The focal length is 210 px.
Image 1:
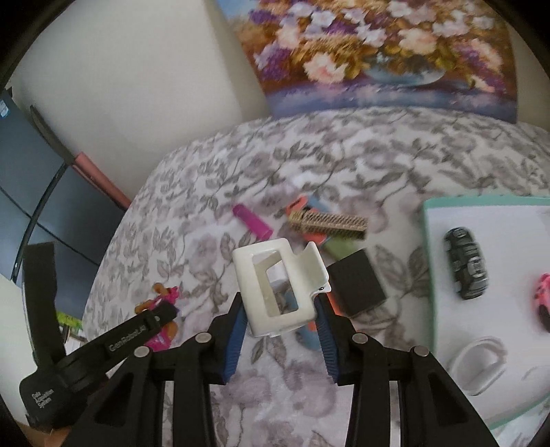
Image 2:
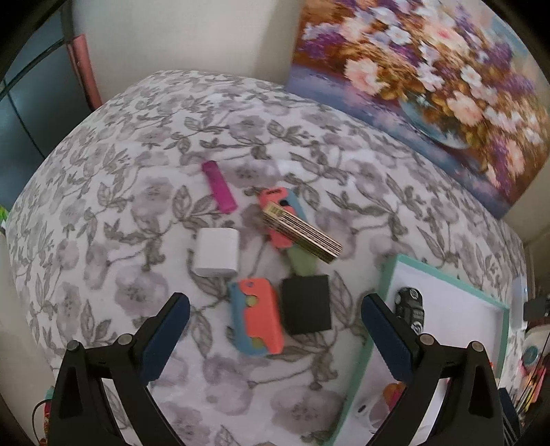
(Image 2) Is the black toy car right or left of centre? right
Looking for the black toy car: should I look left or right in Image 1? right
